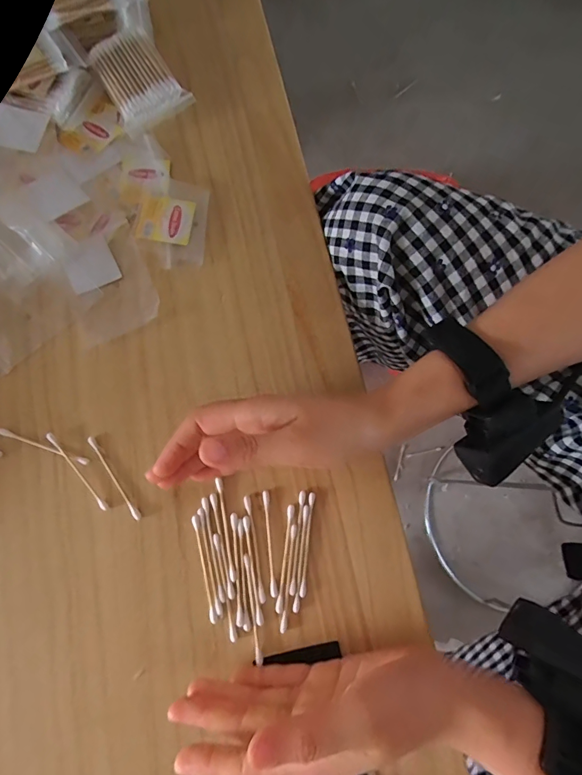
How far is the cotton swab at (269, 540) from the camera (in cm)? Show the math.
Edge pixels: (265, 490), (274, 599)
Actual size ≈ 7.5 cm
Apparent size = √((274 − 265)² + (599 − 490)²) = 109 px
Focal length ≈ 420 px
Depth = focal length × actual size / apparent size = 420 × 7.5 / 109 = 28.9 cm
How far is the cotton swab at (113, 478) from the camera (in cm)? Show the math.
Edge pixels: (89, 436), (139, 520)
Actual size ≈ 6.9 cm
Apparent size = √((139 − 89)² + (520 − 436)²) = 98 px
Depth = focal length × actual size / apparent size = 420 × 6.9 / 98 = 29.6 cm
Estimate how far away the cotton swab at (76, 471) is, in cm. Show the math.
Edge pixels: (47, 433), (106, 510)
Actual size ≈ 6.8 cm
Apparent size = √((106 − 47)² + (510 − 433)²) = 97 px
Depth = focal length × actual size / apparent size = 420 × 6.8 / 97 = 29.4 cm
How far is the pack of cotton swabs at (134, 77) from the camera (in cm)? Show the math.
Edge pixels: (114, 34), (164, 120)
Actual size ≈ 8.8 cm
Apparent size = √((164 − 114)² + (120 − 34)²) = 99 px
Depth = focal length × actual size / apparent size = 420 × 8.8 / 99 = 37.3 cm
